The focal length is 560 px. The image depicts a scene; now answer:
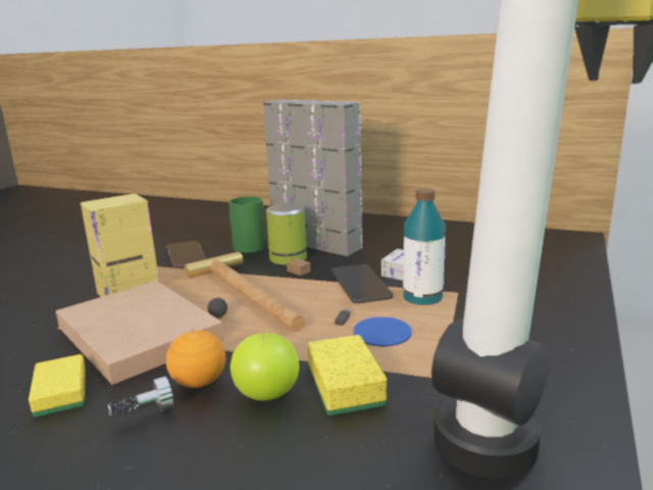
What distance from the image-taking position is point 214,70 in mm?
1466

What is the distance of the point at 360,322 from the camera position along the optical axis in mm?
851

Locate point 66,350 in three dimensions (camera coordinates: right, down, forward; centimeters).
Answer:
(-37.7, 15.3, 80.7)

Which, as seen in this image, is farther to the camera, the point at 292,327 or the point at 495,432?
the point at 292,327

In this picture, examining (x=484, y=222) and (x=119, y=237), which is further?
(x=119, y=237)

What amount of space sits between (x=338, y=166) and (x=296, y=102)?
15.9 centimetres

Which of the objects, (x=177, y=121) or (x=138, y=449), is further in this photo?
(x=177, y=121)

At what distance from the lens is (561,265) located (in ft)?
3.438

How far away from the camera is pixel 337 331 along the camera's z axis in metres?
0.834

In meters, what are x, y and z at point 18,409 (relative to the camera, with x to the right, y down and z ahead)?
(-0.373, 0.200, 0.675)

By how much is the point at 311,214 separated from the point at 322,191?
62 millimetres

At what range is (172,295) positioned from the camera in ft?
2.964

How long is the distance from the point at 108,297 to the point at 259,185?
690 millimetres

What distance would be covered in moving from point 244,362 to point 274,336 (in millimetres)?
51

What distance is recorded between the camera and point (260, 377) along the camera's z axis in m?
0.638

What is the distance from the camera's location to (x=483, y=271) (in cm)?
51.3

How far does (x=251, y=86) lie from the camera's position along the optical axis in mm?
1438

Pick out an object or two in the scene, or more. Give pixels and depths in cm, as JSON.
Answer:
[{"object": "coaster", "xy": [383, 331], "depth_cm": 82.1}, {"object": "can", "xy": [286, 233], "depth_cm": 106.9}, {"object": "sponge", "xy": [346, 375], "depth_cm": 65.5}]
